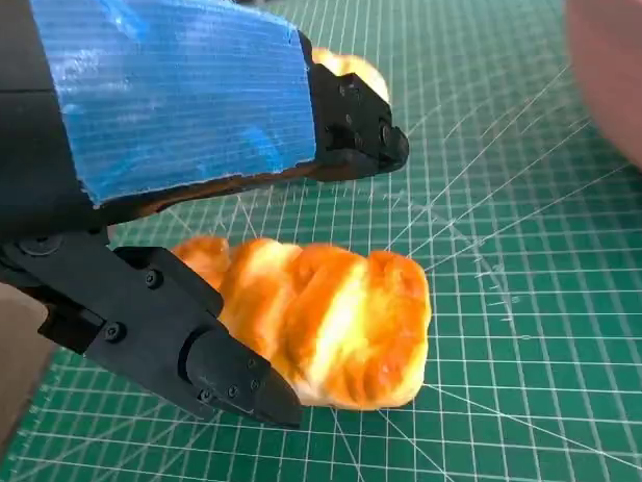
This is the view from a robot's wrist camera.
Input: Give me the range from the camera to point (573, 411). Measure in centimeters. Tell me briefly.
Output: It's about 13.9 centimetres away.
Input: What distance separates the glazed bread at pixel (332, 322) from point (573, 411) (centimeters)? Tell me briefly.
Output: Around 8.9 centimetres.
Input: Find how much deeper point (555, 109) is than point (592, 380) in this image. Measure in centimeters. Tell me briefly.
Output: Point (555, 109) is farther by 8.1 centimetres.
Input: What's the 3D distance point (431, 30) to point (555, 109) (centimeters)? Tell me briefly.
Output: Looks like 12.2 centimetres.
